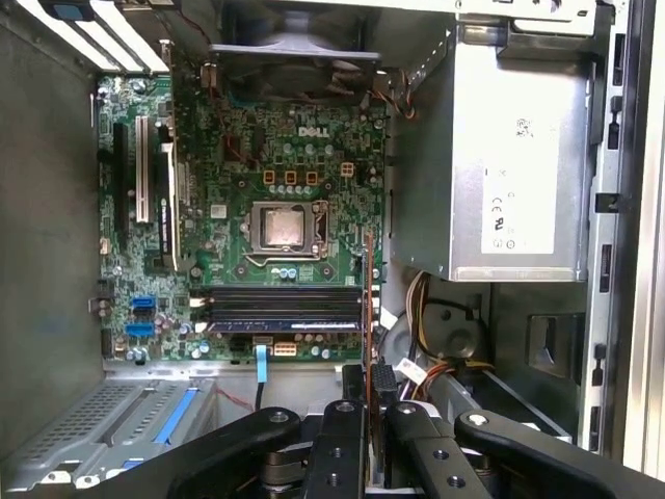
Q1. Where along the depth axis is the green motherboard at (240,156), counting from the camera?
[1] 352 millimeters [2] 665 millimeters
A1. [1]

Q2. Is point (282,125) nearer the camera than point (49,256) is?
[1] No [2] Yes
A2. [1]

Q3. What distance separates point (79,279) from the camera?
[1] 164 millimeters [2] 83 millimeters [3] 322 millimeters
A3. [3]

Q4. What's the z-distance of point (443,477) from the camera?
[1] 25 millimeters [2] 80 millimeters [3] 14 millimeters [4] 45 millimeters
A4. [2]

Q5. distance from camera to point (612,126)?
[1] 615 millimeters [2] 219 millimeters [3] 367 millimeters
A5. [2]

